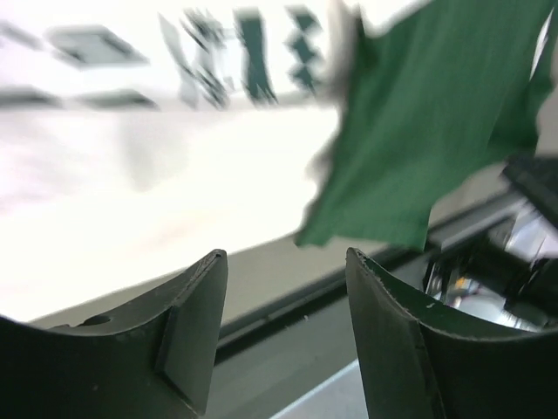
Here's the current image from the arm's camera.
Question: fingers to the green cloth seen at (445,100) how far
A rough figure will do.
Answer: The green cloth seen at (445,100) is 20 centimeters away.

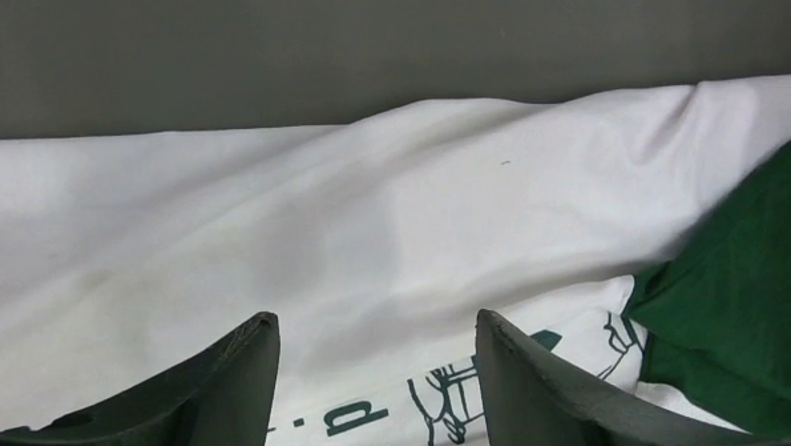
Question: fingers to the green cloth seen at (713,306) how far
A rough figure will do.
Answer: The green cloth seen at (713,306) is 22 centimeters away.

